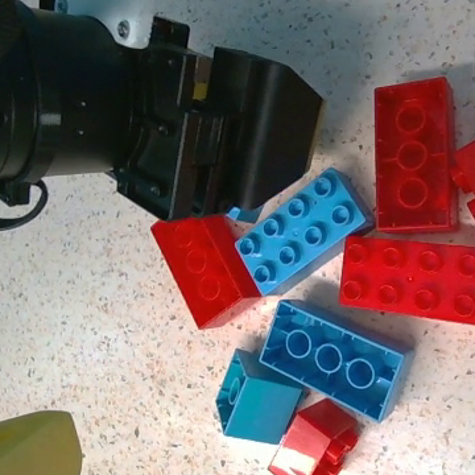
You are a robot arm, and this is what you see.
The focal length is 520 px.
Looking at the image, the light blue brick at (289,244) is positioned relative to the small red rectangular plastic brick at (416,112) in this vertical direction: down.
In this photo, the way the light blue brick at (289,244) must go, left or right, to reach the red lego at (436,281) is right.
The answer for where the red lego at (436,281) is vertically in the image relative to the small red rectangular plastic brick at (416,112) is down.
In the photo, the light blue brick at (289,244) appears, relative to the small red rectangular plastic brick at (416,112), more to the left.
